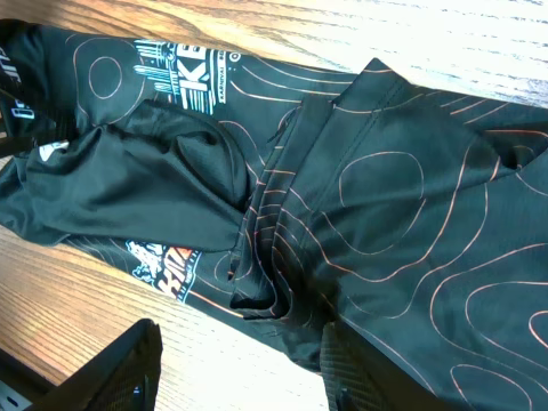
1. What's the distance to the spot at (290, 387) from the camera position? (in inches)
The spot at (290, 387) lies at roughly 10.7 in from the camera.
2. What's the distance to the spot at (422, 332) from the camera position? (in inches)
The spot at (422, 332) lies at roughly 8.8 in from the camera.
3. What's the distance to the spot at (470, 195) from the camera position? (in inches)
The spot at (470, 195) lies at roughly 7.9 in from the camera.
